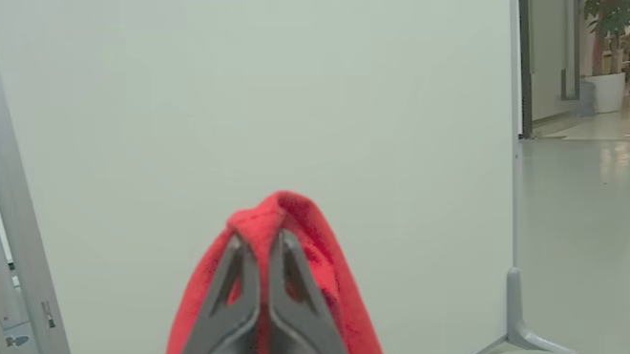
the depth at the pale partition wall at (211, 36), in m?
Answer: Approx. 0.621 m.
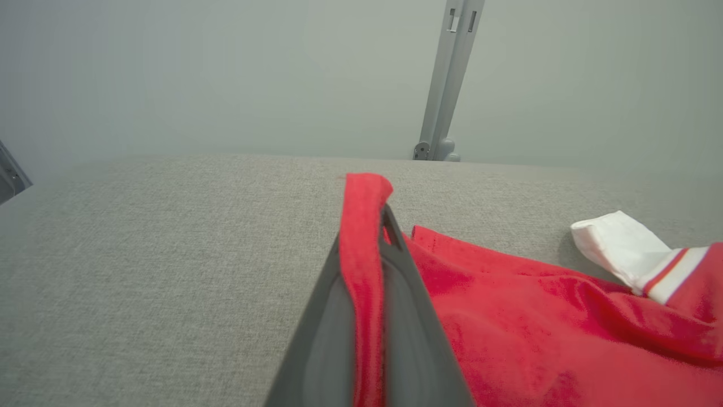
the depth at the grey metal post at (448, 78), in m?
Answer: Approx. 0.557 m.
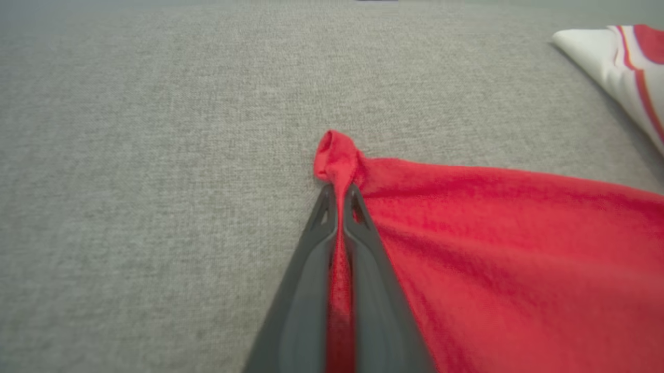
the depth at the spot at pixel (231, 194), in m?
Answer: Approx. 0.089 m.
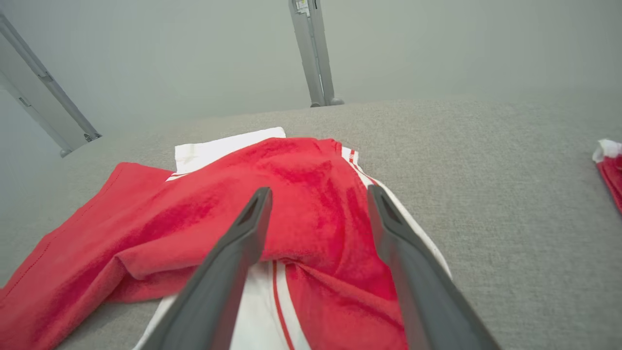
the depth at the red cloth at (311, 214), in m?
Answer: Approx. 0.172 m.
